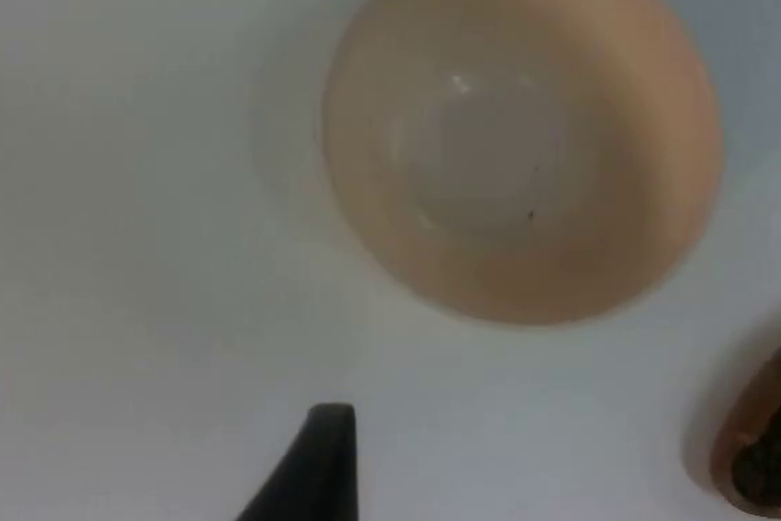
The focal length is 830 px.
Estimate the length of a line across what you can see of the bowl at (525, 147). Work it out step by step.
Actual size: about 14.7 cm
Edge pixels: (352, 225), (689, 41)
Apparent size = sqrt((689 - 352)^2 + (225 - 41)^2) = 384 px
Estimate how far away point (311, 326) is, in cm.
34.2
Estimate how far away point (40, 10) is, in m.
0.346
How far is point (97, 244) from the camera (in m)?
0.336
